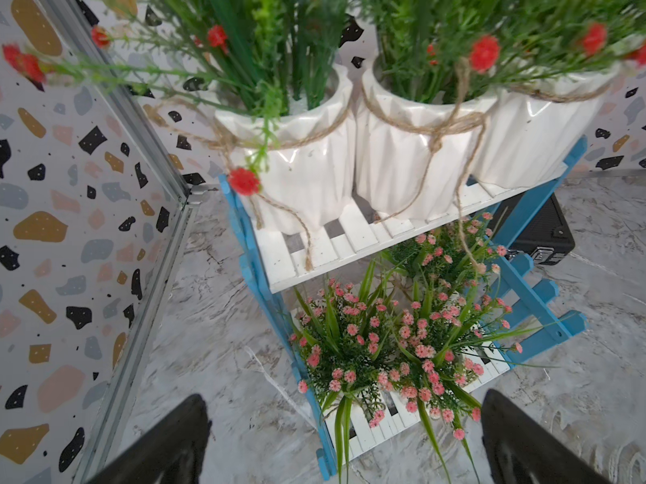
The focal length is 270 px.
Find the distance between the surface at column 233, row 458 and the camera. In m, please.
The camera is separated from the surface at column 233, row 458 by 0.357m.
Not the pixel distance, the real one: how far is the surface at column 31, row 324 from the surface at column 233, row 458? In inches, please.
The real-world distance between the surface at column 31, row 324 and the surface at column 233, row 458 is approximately 12.1in.
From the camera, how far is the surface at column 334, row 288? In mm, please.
Relative to the camera, the surface at column 334, row 288 sits at a depth of 296mm.
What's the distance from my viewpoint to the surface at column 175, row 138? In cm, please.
The surface at column 175, row 138 appears at a camera distance of 58.8cm.
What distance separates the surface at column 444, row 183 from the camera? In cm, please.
Along the camera's viewing axis, the surface at column 444, row 183 is 18.4cm out.
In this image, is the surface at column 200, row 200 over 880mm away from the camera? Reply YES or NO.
NO
